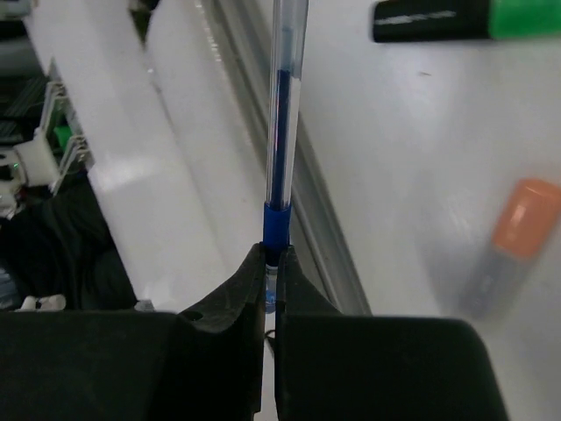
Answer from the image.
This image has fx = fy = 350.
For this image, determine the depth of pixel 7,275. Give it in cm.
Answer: Pixel 7,275 sits about 84.6 centimeters away.
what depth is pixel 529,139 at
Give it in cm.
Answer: It's 18.6 centimeters away.
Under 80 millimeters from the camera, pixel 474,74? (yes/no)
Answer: no
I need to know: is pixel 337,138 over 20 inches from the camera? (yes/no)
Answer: no
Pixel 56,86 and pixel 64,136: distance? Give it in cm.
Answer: The distance is about 11.4 centimeters.
